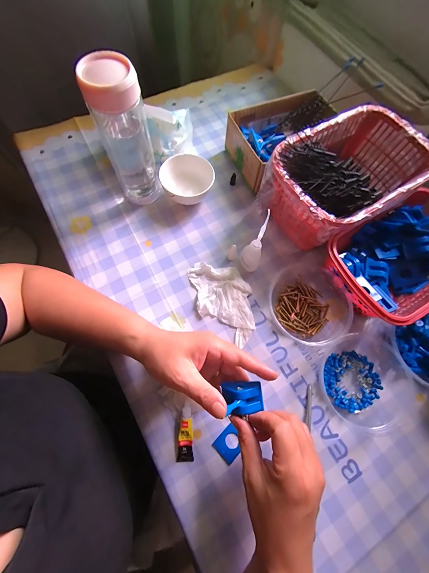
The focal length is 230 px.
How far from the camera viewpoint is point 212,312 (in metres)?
0.351

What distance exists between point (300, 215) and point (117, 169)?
0.314 meters

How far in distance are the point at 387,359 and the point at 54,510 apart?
417mm

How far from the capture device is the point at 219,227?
40.4 cm

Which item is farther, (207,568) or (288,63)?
(288,63)

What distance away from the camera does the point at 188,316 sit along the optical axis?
35.3 centimetres

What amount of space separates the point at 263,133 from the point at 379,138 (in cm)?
18.8

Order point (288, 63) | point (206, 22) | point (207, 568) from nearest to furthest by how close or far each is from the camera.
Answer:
point (207, 568) → point (288, 63) → point (206, 22)

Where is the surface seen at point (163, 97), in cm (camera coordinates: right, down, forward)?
(-11.2, -41.5, 51.5)

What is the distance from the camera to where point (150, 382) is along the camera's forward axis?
0.316 metres

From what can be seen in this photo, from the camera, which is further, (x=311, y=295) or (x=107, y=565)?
(x=311, y=295)

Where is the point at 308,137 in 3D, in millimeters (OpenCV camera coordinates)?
(137, -216, 341)

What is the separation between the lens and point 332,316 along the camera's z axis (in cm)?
35.8

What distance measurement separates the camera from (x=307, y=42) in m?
0.467

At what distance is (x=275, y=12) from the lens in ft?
1.564

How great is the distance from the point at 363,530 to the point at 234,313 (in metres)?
0.292

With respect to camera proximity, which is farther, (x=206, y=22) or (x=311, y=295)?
(x=206, y=22)

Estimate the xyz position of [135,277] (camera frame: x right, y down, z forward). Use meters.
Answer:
(-0.124, -0.015, 0.368)

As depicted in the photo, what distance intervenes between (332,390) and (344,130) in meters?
0.395

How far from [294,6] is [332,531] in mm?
834

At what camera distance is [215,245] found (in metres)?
0.392

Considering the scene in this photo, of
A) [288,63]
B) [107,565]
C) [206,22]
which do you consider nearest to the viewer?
[107,565]

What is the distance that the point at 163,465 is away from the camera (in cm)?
28.8
